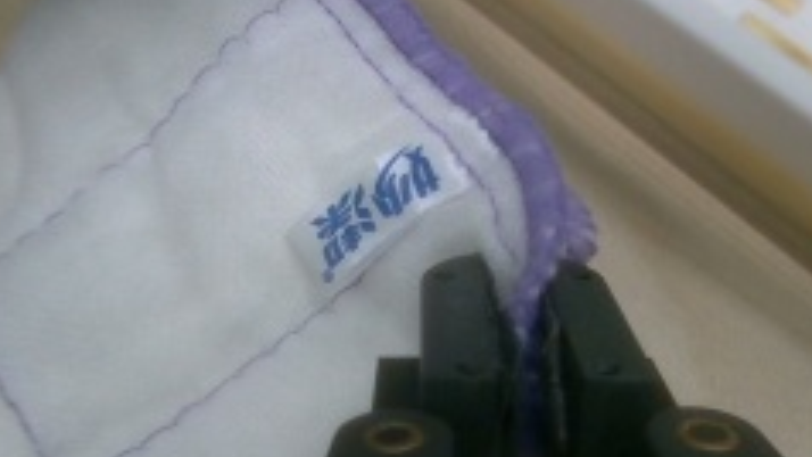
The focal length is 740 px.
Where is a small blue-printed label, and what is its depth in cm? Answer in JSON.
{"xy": [414, 175], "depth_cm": 10.0}
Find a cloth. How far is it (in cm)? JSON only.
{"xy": [63, 322], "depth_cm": 12.2}
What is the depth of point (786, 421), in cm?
12.2
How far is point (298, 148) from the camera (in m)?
0.110
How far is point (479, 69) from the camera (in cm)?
15.1
